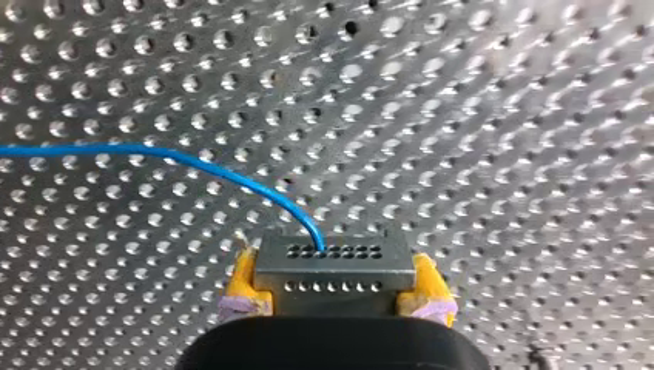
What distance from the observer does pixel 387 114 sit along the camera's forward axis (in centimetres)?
23.7

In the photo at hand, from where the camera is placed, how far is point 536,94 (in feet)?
0.748

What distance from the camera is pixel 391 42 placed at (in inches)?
8.67

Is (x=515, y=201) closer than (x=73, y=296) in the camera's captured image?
Yes

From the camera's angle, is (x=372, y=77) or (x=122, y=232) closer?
(x=372, y=77)

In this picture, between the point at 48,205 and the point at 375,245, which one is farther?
the point at 48,205

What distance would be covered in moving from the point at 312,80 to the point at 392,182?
0.070 m

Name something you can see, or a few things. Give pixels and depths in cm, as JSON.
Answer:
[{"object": "connector", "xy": [332, 270], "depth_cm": 11.6}]

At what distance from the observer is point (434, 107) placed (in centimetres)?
23.4

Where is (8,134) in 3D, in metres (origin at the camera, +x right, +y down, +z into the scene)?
(-0.177, -0.035, 0.258)

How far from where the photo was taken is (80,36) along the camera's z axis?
228mm

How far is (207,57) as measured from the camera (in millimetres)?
229

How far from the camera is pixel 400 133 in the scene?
0.794ft

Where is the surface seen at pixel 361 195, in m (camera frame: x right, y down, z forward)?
(0.019, -0.002, 0.262)

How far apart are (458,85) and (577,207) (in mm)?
99

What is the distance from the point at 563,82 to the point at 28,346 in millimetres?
390

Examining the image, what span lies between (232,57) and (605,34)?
0.174 m

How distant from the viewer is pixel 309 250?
4.93 inches
